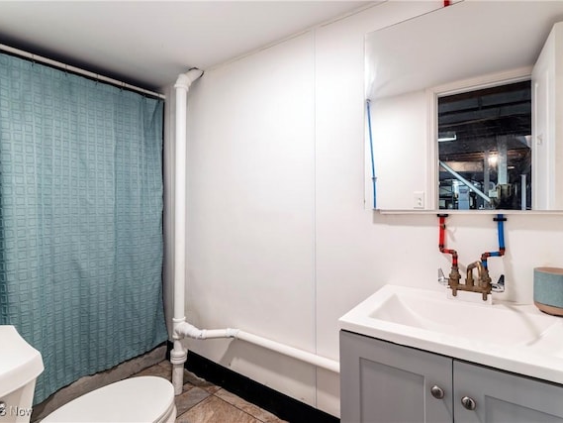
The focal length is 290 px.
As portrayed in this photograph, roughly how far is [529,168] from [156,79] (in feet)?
7.61

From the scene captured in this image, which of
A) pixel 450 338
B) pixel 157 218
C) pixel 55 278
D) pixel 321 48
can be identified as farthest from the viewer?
pixel 157 218

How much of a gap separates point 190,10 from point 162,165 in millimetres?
1224

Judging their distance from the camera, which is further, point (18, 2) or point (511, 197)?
point (18, 2)

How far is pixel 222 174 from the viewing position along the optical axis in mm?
1935

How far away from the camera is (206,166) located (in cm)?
203

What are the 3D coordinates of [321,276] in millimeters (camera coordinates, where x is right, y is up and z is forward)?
(205, -335, 1501)

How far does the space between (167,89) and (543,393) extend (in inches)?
104

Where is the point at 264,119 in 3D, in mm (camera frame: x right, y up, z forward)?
(-95, 534, 1714)

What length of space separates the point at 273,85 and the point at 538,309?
156cm

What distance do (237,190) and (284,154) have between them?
0.41 meters

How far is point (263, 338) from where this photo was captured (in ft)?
5.58

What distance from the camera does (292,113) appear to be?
1599 mm

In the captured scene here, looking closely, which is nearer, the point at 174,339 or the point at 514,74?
the point at 514,74

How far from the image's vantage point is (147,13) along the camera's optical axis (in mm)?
1431

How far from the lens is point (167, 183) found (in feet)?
7.65

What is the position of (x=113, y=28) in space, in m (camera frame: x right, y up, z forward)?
(-0.87, 0.95, 1.57)

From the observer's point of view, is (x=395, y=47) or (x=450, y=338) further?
(x=395, y=47)

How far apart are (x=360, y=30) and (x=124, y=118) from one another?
64.7 inches

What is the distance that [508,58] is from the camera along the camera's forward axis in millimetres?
1054

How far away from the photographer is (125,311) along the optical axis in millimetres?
2094

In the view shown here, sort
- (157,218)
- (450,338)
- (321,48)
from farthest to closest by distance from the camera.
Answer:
(157,218) > (321,48) > (450,338)

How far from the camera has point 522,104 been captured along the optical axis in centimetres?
102
